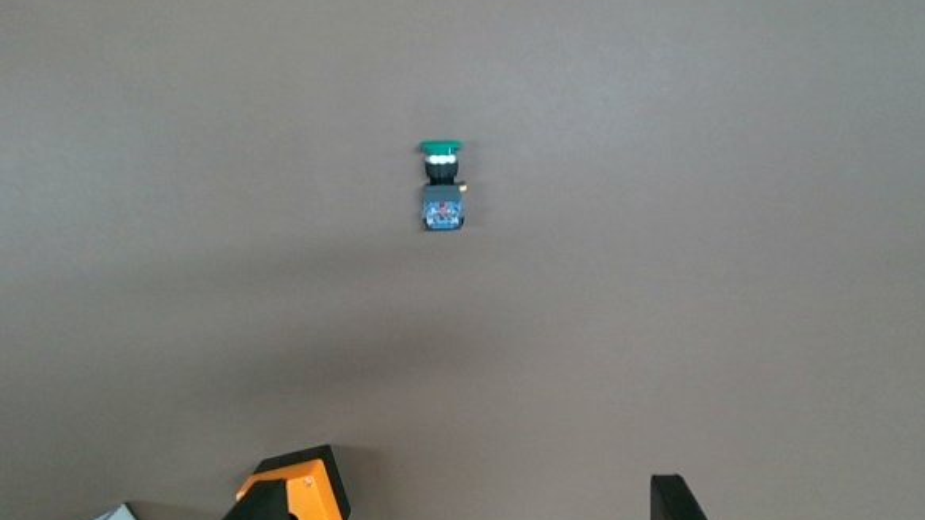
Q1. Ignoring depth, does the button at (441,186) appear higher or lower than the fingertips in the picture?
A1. Higher.

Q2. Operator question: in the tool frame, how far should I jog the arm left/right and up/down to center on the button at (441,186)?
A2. Left: 4.6 centimetres and up: 8.4 centimetres.

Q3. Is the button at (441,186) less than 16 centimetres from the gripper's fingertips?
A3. No.

